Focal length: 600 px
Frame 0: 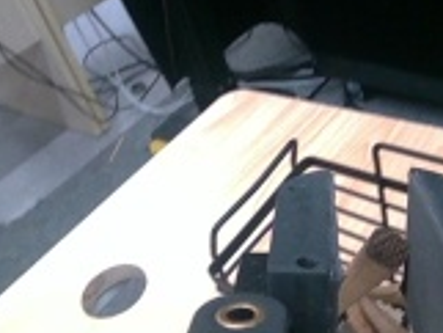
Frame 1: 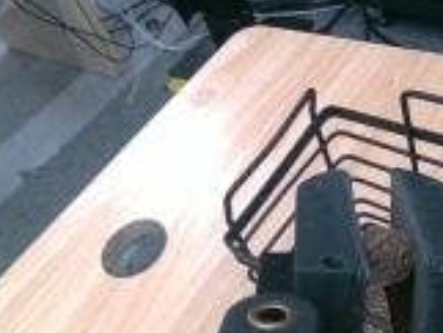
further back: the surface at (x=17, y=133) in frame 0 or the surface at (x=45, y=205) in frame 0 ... The surface at (x=17, y=133) in frame 0.
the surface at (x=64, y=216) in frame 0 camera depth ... 5.1 ft.
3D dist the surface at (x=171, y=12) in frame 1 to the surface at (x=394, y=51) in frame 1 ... 4.9 ft.
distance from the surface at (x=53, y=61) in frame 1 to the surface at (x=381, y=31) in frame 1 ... 3.3 ft.
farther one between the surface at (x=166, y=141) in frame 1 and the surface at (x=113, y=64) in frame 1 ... The surface at (x=113, y=64) in frame 1.
